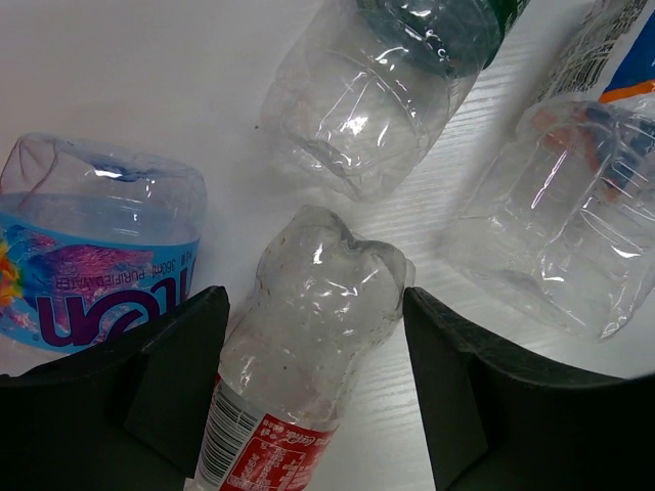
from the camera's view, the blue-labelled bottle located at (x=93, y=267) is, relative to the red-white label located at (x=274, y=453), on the left.
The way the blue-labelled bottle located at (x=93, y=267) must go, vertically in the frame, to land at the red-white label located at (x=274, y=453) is down.
